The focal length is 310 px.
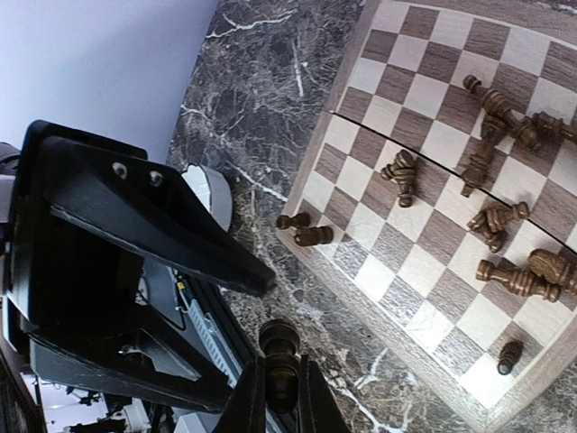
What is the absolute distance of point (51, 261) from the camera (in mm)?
91

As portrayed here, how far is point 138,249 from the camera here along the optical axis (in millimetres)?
83

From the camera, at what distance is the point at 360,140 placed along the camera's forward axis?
0.252 meters

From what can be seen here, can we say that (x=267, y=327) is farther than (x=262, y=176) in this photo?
No

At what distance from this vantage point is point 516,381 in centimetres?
14.5

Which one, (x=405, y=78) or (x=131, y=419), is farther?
(x=131, y=419)

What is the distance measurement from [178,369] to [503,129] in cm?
21.9

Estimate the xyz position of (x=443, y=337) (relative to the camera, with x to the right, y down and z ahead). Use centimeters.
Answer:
(12.0, 8.8, 19.3)

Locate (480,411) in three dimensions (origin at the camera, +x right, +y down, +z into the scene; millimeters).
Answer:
(146, 142, 161)

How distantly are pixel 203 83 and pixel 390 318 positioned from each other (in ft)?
1.722

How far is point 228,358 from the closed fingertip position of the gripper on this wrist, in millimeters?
411

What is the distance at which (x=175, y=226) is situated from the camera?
0.089m

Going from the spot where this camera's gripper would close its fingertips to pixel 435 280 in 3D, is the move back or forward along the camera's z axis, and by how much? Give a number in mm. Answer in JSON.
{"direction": "forward", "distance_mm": 107}

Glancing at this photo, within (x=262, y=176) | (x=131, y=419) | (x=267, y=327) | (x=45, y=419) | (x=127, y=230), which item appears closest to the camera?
(x=127, y=230)

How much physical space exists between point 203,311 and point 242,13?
533 millimetres

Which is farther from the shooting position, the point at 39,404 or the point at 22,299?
the point at 39,404

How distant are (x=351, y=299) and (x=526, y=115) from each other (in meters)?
0.202

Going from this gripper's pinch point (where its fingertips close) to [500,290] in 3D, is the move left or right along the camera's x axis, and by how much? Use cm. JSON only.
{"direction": "right", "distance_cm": 14.4}

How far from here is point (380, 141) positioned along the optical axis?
0.237 m

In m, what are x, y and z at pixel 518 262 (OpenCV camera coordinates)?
(0.152, 0.029, 0.154)

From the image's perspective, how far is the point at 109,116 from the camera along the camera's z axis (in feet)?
1.925

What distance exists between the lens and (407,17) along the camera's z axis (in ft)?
0.683

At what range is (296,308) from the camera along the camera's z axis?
34.6cm

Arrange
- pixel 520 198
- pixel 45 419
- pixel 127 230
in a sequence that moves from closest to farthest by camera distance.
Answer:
1. pixel 127 230
2. pixel 520 198
3. pixel 45 419

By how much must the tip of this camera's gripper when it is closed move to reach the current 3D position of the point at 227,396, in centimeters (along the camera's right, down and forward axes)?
(-1.9, 1.2, 0.3)

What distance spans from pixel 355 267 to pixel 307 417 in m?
0.204

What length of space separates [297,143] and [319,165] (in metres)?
0.072
